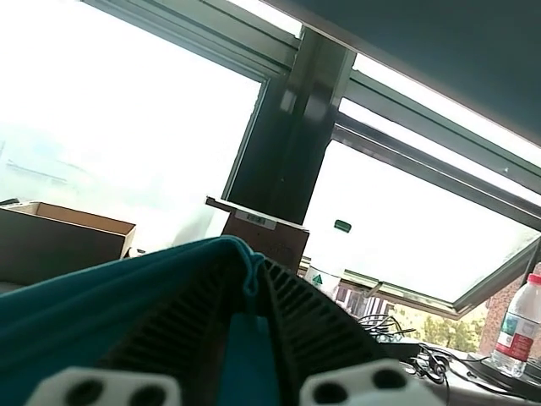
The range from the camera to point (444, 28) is 56.7 cm.
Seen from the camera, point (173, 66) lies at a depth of 83.7 cm.
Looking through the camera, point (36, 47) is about 76.2 cm away.
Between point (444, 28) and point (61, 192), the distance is 76.9 cm.
